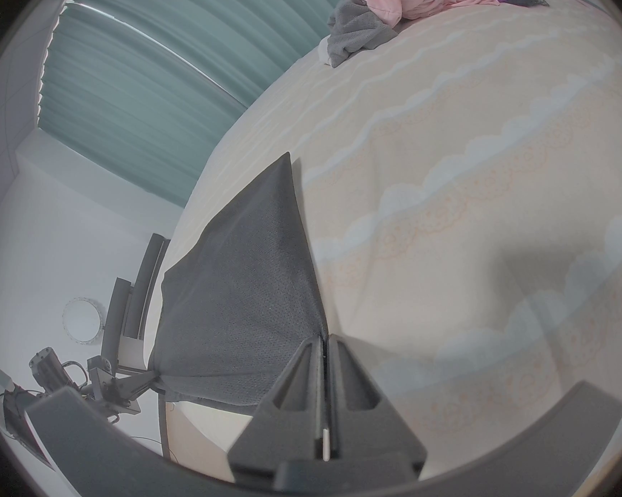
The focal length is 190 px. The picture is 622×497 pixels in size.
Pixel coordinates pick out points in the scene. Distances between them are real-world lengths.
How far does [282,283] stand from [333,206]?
0.06 metres

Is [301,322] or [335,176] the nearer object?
[301,322]

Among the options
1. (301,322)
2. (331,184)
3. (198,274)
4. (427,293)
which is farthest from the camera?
(198,274)

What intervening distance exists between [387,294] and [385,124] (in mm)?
123

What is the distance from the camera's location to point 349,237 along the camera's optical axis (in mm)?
104

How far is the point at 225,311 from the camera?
0.475ft

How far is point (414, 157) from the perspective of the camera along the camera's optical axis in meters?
0.09

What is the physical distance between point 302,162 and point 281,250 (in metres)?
0.10

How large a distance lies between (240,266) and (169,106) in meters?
1.98

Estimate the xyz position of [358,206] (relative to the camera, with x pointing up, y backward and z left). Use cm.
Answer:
(2.6, -10.9, -2.9)

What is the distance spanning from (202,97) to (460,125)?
1857 millimetres

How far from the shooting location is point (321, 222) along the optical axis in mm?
125

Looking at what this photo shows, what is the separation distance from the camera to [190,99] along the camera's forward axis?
1.12m

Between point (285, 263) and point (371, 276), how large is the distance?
0.06 metres

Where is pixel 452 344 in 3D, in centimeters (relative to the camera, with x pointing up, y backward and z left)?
(-3.6, -5.3, -5.1)

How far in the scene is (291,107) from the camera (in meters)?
0.30

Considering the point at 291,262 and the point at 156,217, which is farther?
the point at 156,217

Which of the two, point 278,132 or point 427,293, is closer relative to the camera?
point 427,293

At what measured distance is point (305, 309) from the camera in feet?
0.33

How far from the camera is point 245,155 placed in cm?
35.7

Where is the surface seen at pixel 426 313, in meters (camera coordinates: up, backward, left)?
(-0.026, -0.064, -0.045)

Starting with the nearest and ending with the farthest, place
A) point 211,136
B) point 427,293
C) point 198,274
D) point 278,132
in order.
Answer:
point 427,293, point 198,274, point 278,132, point 211,136

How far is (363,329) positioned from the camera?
79 mm
